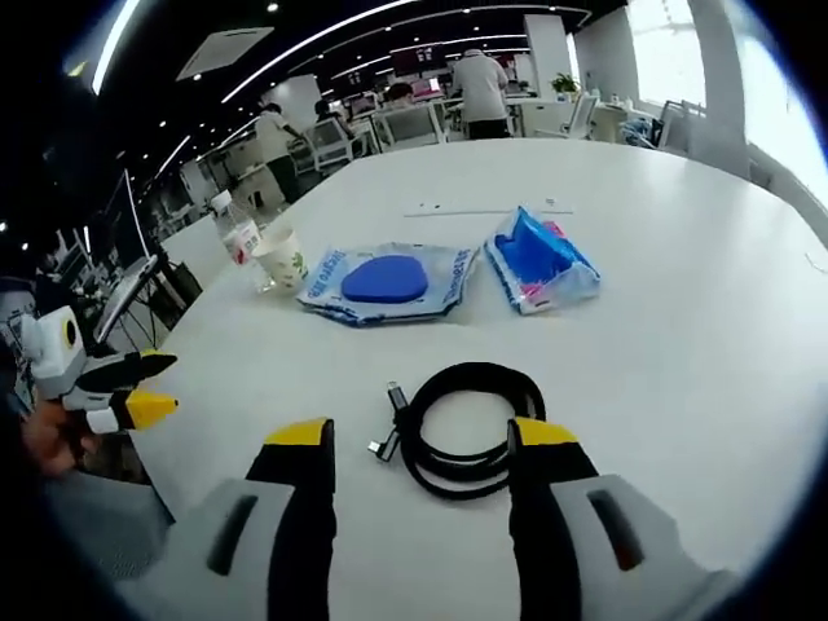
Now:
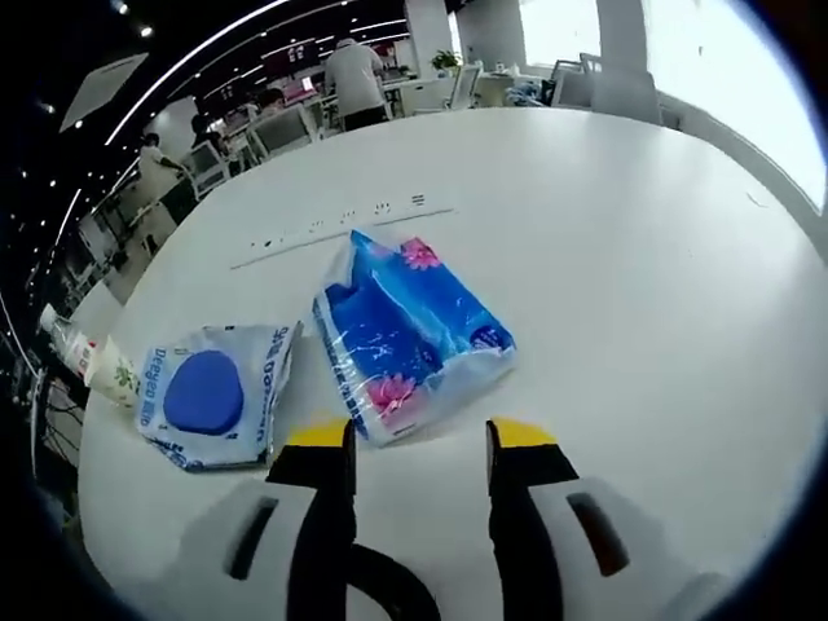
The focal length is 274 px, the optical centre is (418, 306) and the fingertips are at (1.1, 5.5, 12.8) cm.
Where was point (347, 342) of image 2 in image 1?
[509, 262]
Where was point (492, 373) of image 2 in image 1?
[589, 290]
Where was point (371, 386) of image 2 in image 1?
[521, 283]
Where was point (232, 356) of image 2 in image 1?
[420, 260]
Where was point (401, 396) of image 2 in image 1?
[540, 290]
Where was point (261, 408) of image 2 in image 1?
[450, 285]
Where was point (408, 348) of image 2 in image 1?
[546, 269]
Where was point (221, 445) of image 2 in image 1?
[404, 307]
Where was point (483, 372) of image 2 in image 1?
[585, 285]
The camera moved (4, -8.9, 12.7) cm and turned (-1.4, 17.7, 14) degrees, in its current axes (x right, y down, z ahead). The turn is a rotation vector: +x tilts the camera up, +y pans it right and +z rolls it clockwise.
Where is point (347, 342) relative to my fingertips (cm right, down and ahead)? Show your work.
In image 1: (509, 262)
Lens distortion: small
Without the rotation = (509, 262) rotated by (1.4, -17.7, -14) degrees = (409, 247)
Disparity in y = 247 - 342 = -95 px
Pixels from centre = 247 - 306 = -59 px
Depth = (focal length · move down - pixels from centre · move ahead) / disparity = (274 · (-8.9) - (-59) · 12.7) / (-95) = (-2438.6 - (-749.3)) / (-95) = -1689.3 / (-95) = 17.8 cm
Right of the camera ≈ -4.8 cm
Down from the camera ≈ 2.4 cm
From the fingertips = (right, down, depth) - fingertips = (-4.8, 2.4, 17.8) - (1.1, 5.5, 12.8) = (-5.9, -3.1, 5.0) cm
Between the fingers? no
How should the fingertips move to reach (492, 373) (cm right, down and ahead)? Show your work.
In image 1: (589, 290)
Lens distortion: too large to triangulate
Estimated depth ≈ 14.2 cm
Right of the camera ≈ 4.0 cm
Down from the camera ≈ 3.6 cm
From the fingertips = (right, down, depth) - fingertips = (4.0, 3.6, 14.2) - (1.1, 5.5, 12.8) = (2.9, -1.9, 1.4) cm
Between the fingers? no
